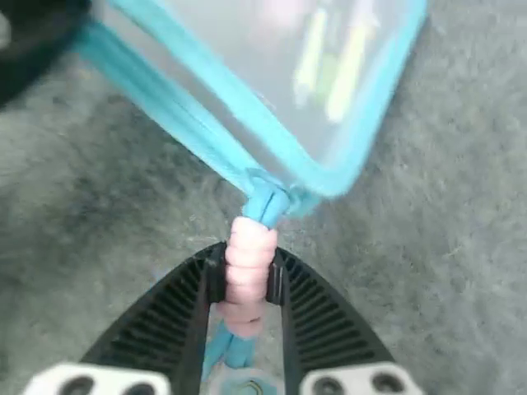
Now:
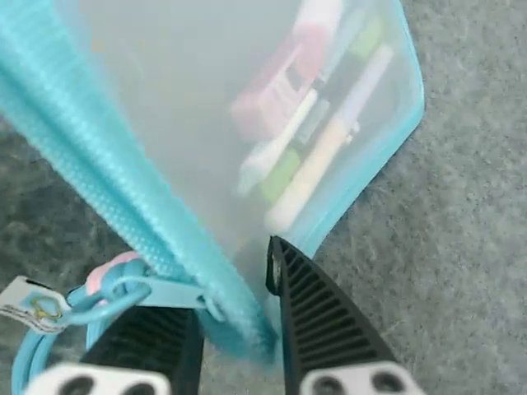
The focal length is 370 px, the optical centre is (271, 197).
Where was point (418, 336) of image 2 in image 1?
[482, 269]
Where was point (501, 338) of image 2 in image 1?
out of view
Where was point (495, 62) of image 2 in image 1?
out of view
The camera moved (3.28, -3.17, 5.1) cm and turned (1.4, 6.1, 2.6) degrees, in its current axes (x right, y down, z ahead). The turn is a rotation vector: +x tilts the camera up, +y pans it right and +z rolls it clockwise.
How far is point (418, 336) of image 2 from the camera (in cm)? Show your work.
Match in image 1: (482, 269)
Lens distortion: small
Corrected for the turn = (482, 269) rotated by (-1.4, -6.1, -2.6) degrees = (436, 266)
Disparity in y = 266 - 336 = -70 px
Pixels from centre = 266 - 197 = 69 px
Depth = (focal length * move down - pixels from centre * move ahead) / disparity = (370 * (-3.17) - 69 * 5.1) / (-70) = (-1172.9 - 351.9) / (-70) = -1524.8 / (-70) = 21.8 cm
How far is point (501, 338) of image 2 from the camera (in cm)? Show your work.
Match in image 1: out of view, so can't triangulate
Depth by eye ~ 23.0 cm
